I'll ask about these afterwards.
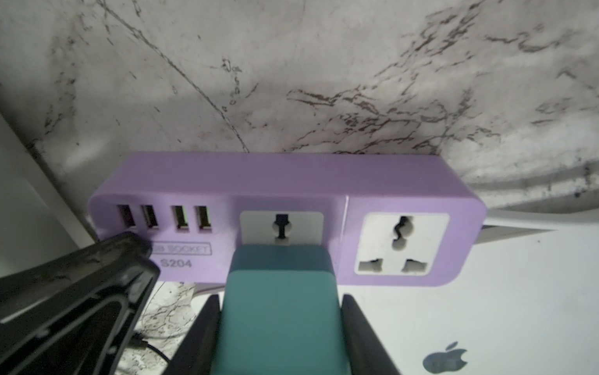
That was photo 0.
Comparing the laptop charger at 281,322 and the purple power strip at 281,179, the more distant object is the purple power strip.
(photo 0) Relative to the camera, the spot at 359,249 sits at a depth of 11.5 cm.
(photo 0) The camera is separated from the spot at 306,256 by 10.5 cm.
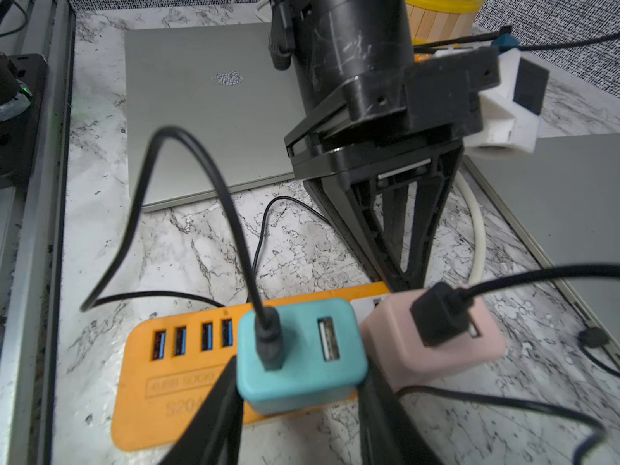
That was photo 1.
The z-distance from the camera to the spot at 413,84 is 9.0 cm.
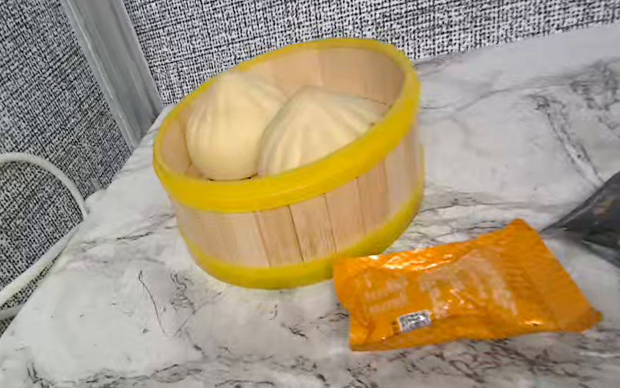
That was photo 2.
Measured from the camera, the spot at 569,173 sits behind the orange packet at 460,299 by 6.6 cm.
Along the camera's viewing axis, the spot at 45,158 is 39.3 cm out.
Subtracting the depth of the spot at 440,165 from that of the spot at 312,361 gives -9.0 cm.
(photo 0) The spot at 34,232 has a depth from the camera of 12.7 cm.
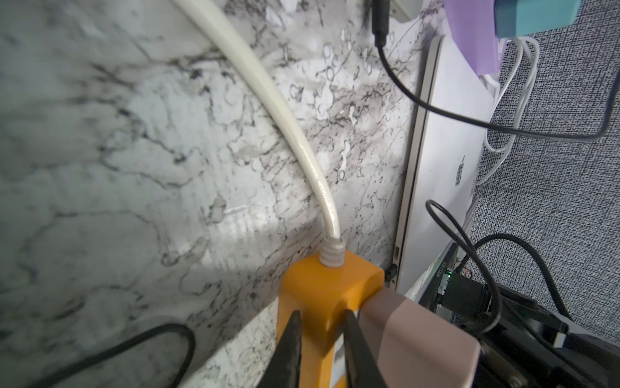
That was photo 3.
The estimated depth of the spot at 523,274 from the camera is 57.9 cm.
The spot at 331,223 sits 9.8 cm from the camera.
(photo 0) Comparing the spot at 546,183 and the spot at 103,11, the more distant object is the spot at 546,183.
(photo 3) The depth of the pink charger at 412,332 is 8.7 cm.
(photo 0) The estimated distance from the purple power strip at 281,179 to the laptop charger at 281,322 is 4.7 cm.
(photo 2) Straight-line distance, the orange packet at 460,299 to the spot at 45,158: 36.1 cm.
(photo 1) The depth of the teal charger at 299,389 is 7.5 cm.
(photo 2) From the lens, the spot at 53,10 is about 41.9 cm away.
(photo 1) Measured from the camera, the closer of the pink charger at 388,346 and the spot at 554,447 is the pink charger at 388,346.
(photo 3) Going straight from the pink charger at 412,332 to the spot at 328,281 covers 3.9 cm.
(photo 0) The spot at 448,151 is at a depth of 13.0 cm.
